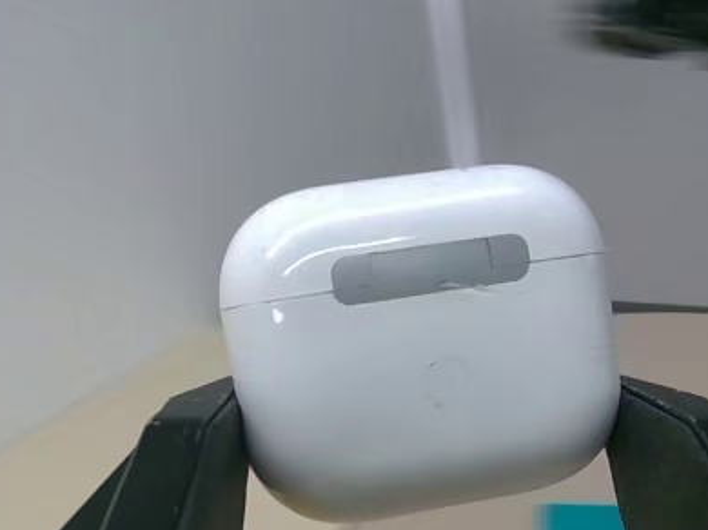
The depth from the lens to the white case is 9 centimeters.
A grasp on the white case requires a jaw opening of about 5 centimeters.
